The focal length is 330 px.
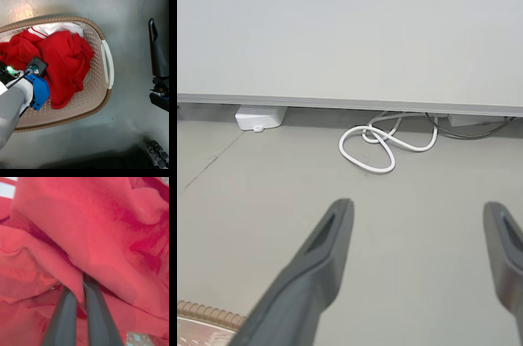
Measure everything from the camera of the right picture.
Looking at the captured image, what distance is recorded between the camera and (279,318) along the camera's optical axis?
69 mm

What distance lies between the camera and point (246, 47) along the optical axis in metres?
0.655

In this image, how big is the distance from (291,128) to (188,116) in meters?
0.283

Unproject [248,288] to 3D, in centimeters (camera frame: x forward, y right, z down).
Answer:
(46.8, -13.4, 15.7)

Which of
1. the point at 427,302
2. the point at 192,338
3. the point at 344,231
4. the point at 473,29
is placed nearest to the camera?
the point at 344,231

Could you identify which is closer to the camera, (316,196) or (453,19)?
(453,19)

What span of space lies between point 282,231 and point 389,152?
238mm

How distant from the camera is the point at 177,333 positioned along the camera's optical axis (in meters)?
0.300

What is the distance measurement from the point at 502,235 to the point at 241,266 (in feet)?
1.569

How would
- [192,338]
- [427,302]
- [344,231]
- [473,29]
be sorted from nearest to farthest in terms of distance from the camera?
[344,231] < [192,338] < [427,302] < [473,29]

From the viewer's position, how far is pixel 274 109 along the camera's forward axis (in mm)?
772

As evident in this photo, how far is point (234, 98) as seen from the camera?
751mm

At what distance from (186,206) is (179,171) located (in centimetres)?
11.5

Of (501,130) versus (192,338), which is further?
(501,130)

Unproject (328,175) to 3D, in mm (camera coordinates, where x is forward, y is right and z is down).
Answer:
(619, -37, 6)

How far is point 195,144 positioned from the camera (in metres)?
0.776

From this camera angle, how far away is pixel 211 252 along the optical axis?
1.746 feet

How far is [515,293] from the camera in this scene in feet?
0.229

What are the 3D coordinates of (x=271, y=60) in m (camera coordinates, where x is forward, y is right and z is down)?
(0.658, -0.140, -0.204)

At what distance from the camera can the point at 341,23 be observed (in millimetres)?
562

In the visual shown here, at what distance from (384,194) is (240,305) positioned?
10.25 inches

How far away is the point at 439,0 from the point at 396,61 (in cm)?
12.1

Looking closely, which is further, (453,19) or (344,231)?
(453,19)
